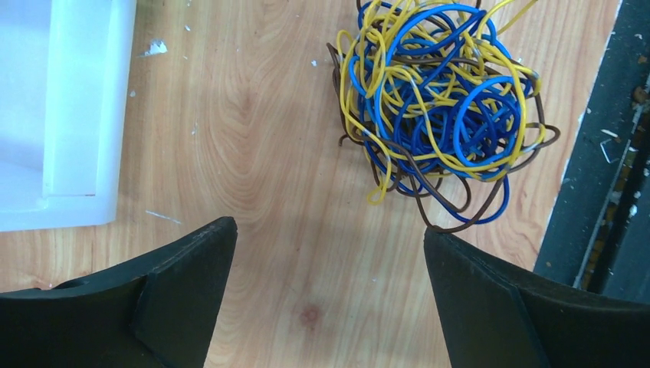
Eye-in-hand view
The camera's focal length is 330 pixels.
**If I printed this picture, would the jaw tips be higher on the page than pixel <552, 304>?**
Yes.

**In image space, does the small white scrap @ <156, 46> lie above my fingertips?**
Yes.

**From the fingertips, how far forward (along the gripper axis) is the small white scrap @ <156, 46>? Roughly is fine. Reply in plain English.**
88 mm or so.

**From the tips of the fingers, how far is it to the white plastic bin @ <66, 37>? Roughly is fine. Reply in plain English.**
Roughly 136 mm.

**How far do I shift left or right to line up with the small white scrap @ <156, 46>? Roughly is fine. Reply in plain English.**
Around 95 mm left.

